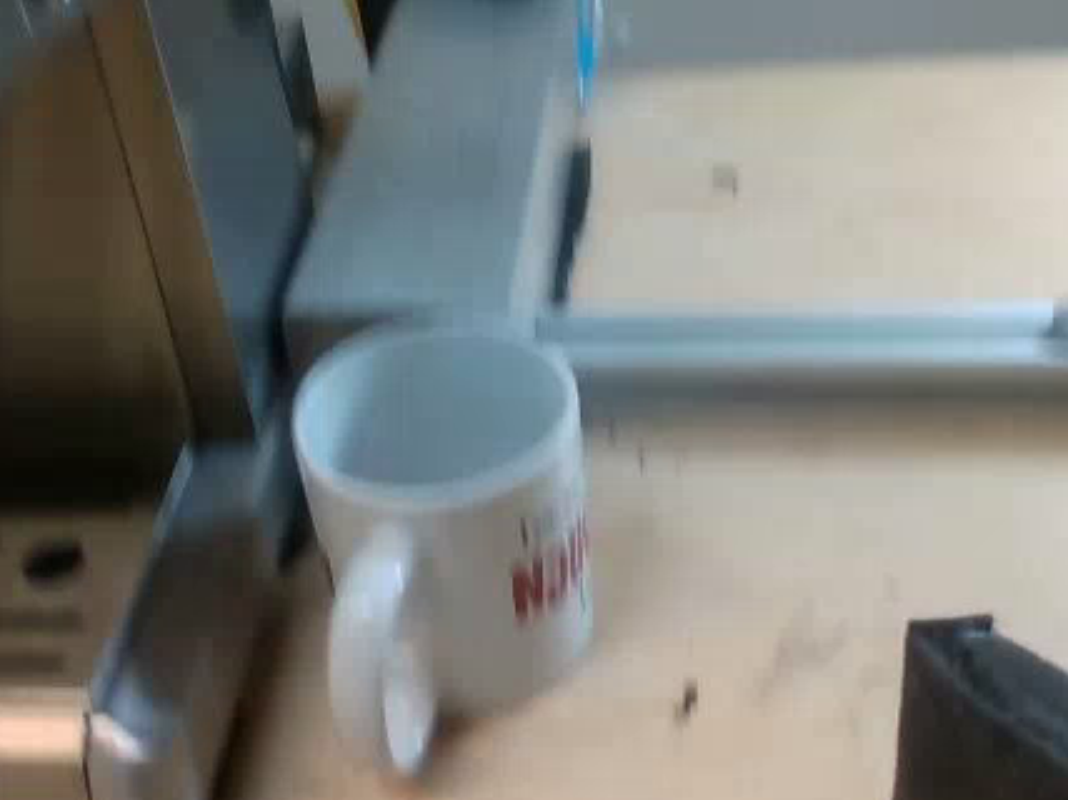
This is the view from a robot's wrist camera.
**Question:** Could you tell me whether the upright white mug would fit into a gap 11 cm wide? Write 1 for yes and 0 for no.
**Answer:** 1

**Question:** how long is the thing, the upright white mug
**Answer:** approx. 11.5 cm

